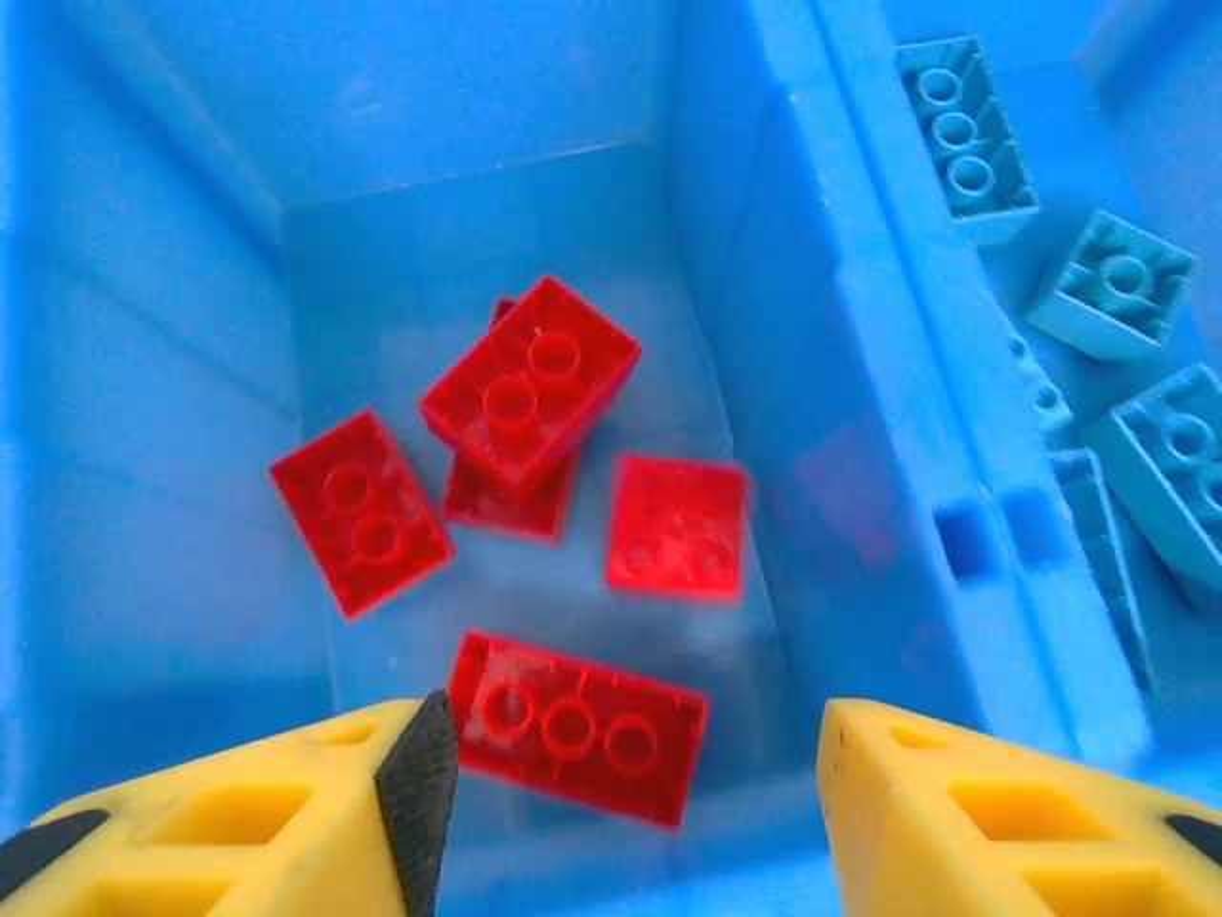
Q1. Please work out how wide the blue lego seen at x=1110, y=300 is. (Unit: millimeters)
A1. 35 millimeters

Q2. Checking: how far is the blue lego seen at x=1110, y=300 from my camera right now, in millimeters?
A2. 211 millimeters

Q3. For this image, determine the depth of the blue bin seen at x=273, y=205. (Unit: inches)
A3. 9.1 inches

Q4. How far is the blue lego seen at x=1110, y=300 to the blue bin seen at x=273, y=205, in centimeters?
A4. 25.1 centimeters

